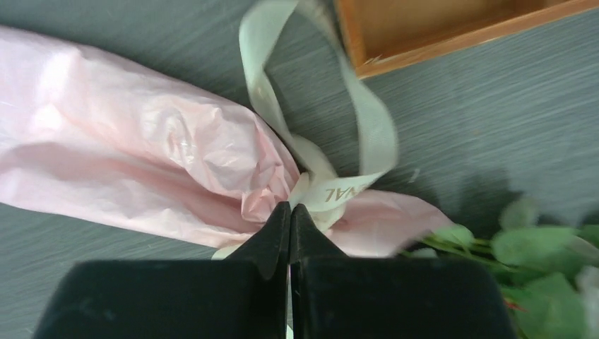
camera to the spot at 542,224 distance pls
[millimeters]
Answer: ~214 millimeters
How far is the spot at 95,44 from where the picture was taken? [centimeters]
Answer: ~23.0 centimeters
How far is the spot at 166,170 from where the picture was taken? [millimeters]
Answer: ~234 millimeters
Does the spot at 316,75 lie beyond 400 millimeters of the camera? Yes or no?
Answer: no
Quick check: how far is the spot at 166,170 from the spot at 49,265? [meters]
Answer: ~0.238 meters
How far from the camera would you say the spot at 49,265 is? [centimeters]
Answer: ~34.4 centimeters
